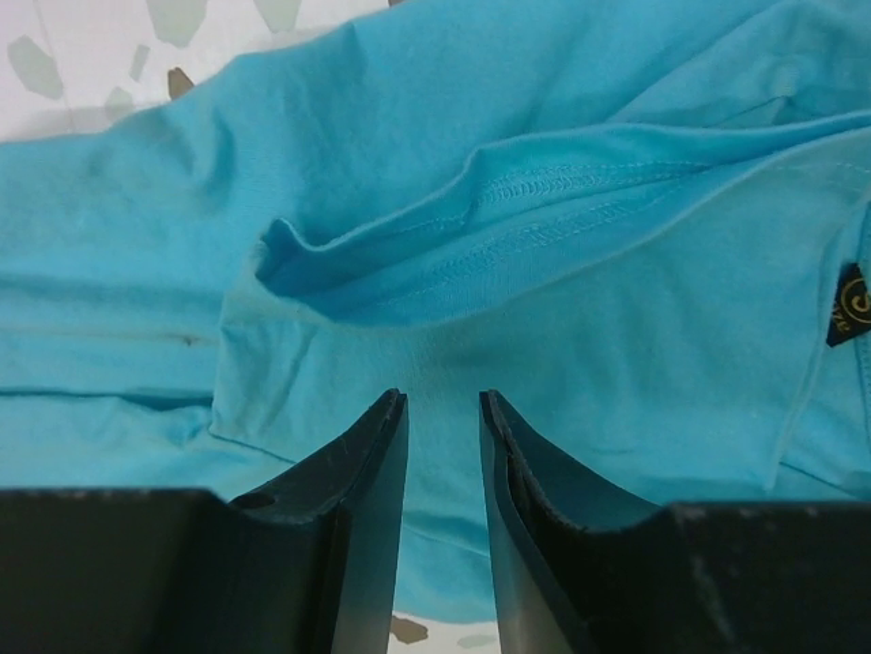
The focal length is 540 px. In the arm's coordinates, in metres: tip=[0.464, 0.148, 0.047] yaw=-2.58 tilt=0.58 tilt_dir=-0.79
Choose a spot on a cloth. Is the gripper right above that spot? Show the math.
Cloth: pixel (588, 210)
Spot straight below the gripper: (453, 366)
Error right in the picture ≈ 0.039 m
Error up in the picture ≈ 0.050 m
Picture right, in the arm's axes = (cos(yaw), sin(yaw)) = (cos(-2.58), sin(-2.58)) = (-0.846, -0.533)
Picture up, in the arm's axes = (-sin(yaw), cos(yaw)) = (0.533, -0.846)
Move = error right * picture right + error up * picture up = 0.039 * (-0.846, -0.533) + 0.050 * (0.533, -0.846) = (-0.006, -0.063) m
Goal = tip + move = (0.464, 0.148) + (-0.006, -0.063) = (0.458, 0.085) m
Distance to move = sqrt((-0.006)^2 + (-0.063)^2) = 0.063 m
Lined up (within 0.02 m)? 0.063 >= 0.02, so no
